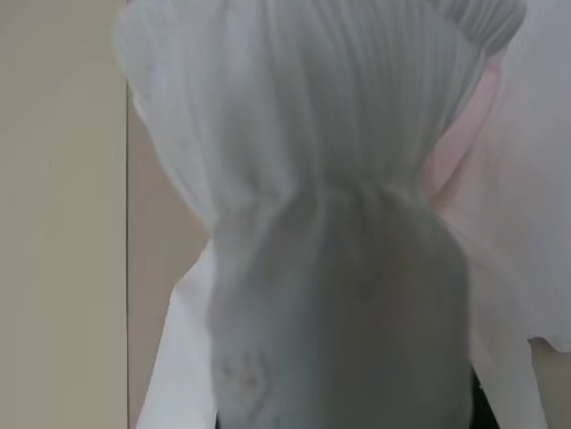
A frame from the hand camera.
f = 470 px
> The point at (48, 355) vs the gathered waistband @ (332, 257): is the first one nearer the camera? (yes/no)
no
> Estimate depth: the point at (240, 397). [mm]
71 millimeters
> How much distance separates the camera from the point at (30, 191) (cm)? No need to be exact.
29 centimeters
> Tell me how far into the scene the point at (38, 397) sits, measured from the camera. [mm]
234 millimeters
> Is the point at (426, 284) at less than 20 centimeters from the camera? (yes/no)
yes
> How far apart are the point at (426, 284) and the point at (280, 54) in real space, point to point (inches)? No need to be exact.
2 inches
